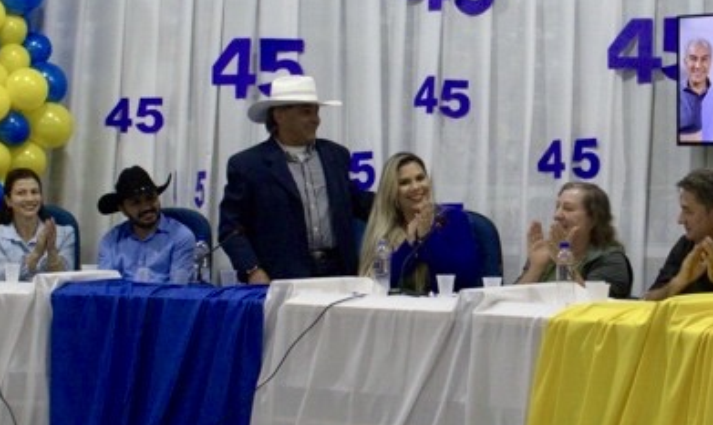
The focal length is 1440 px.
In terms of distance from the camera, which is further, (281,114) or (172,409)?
(281,114)

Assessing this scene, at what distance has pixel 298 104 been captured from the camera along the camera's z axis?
16.7 ft

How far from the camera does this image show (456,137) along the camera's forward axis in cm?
598

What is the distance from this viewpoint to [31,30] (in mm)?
6629

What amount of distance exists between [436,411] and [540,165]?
2.32 metres

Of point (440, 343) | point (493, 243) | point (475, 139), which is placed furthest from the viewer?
point (475, 139)

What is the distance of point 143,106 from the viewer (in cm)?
654

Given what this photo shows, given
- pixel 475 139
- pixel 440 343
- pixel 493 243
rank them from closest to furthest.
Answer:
pixel 440 343
pixel 493 243
pixel 475 139

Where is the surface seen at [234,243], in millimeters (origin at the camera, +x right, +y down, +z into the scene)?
(-418, 108, 5011)

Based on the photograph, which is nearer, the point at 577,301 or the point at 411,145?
the point at 577,301

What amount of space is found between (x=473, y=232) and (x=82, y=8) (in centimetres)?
249

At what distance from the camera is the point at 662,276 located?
4417 millimetres

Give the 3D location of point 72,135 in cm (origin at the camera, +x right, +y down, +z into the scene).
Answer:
(-127, -34, 658)

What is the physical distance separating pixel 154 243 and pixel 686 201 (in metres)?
2.06

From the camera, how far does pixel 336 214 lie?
5.14 meters

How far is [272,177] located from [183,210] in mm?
744

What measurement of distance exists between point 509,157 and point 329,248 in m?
1.12

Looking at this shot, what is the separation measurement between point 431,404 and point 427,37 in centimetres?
263

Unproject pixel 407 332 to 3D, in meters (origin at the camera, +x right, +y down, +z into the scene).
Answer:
(0.13, 0.31, 3.72)

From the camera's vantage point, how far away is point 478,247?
16.6 feet

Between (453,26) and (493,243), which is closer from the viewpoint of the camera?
(493,243)

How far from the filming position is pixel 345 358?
3.83 metres

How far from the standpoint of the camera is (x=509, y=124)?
19.3 ft
